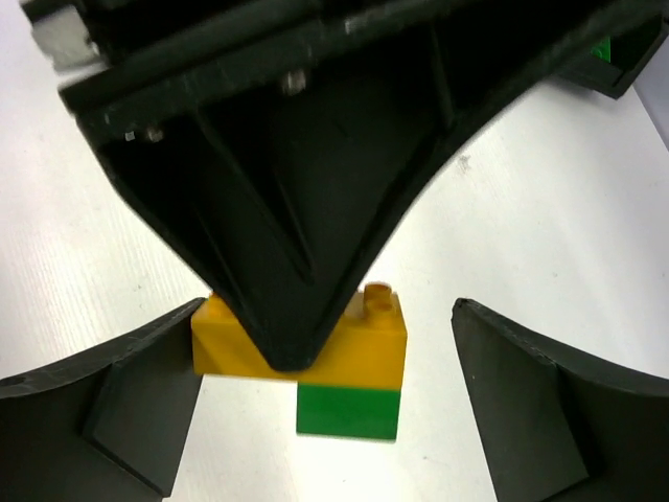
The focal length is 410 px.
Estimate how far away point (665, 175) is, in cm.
45.4
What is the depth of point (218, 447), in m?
0.30
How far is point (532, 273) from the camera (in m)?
0.39
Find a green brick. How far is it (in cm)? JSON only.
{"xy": [347, 412], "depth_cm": 11.4}
